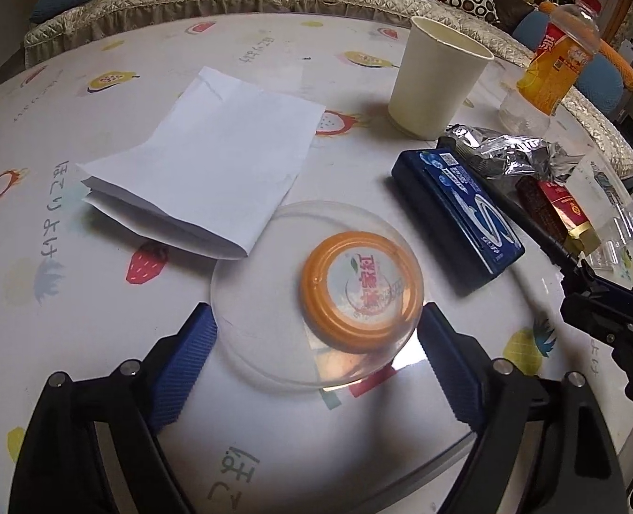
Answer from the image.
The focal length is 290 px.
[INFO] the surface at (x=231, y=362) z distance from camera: 115 millimetres
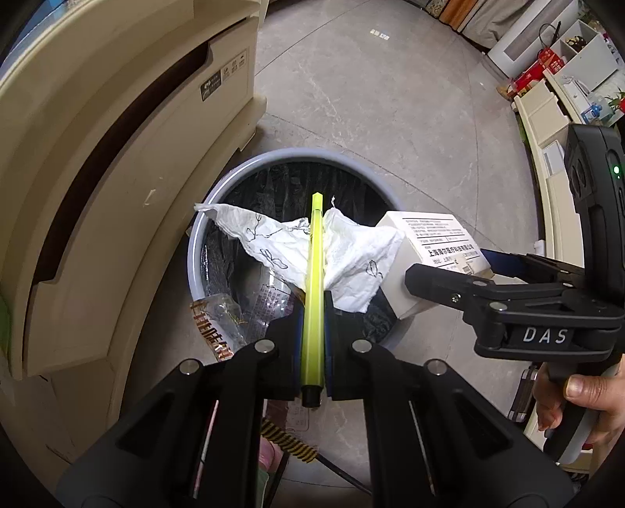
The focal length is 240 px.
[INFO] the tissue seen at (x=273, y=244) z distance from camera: 140 millimetres
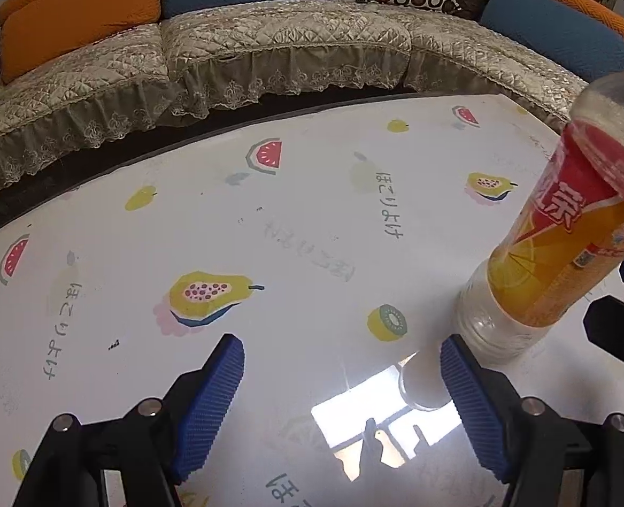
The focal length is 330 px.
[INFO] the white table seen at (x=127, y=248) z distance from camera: 240 millimetres
